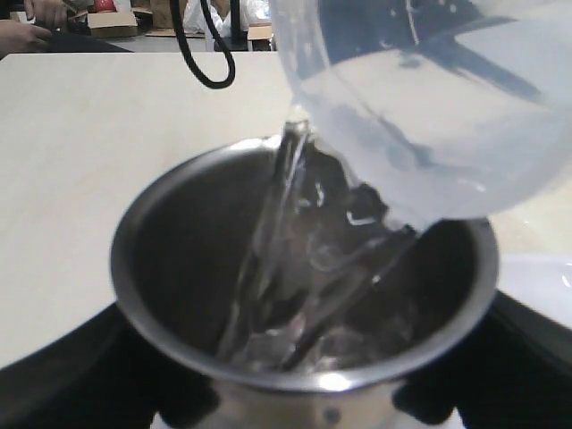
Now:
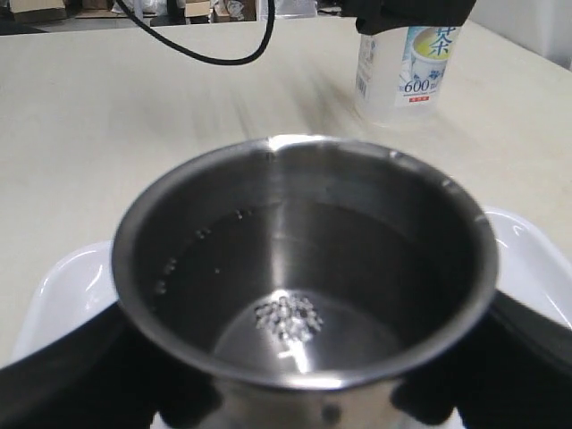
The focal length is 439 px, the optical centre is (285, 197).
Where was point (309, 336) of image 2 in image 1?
hidden
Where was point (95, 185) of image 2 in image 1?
hidden
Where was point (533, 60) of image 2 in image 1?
out of view
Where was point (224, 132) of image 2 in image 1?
hidden
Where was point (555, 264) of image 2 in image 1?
out of view
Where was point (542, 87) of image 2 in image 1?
out of view
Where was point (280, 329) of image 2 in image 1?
hidden
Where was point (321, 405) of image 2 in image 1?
moved
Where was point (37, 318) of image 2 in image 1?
hidden
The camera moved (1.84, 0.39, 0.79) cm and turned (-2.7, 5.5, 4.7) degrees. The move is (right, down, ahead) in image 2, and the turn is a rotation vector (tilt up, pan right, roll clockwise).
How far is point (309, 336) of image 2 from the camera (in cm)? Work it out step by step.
Match in image 1: hidden, so can't triangulate
Estimated depth ≈ 12.4 cm
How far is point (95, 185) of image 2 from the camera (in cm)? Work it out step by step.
Match in image 1: hidden, so can't triangulate
Estimated depth ≈ 29.9 cm
